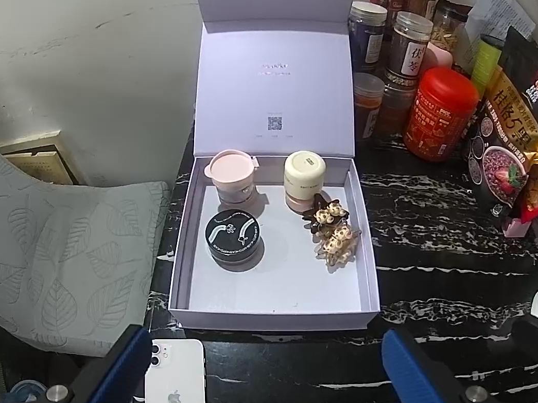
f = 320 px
If the camera pans steadily, which direction, right or left, keeps the white phone in view the longest? Return JSON.
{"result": "left"}
Starting a slow upward pan at the bottom of the picture, which would a viewer see before the other: the white phone or the cream jar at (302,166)? Return JSON.
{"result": "the white phone"}
Which side of centre would the white phone appear on in a copy of this photo wrongly mirrored left-to-right once, left or right? Return JSON.
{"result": "right"}
